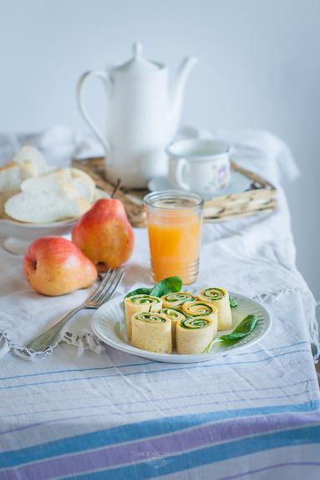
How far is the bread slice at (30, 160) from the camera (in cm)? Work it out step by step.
Opposite edges: (18, 150), (48, 170)
Real size ~ 7.3 cm
Size in pixels = sqrt((48 - 18)**2 + (170 - 150)**2) = 36 px
Focal length ~ 670 px
Depth = focal length * real size / size in pixels = 670 * 7.3 / 36 = 135.9 cm
